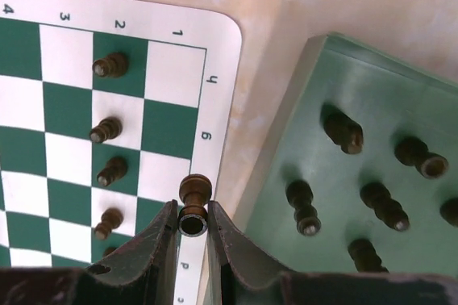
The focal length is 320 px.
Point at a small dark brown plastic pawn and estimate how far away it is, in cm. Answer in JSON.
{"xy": [376, 195], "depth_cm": 19.7}
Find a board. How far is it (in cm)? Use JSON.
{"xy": [25, 98], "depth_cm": 22.4}
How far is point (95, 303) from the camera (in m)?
0.038
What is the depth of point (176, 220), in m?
0.124
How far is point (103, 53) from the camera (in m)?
0.205
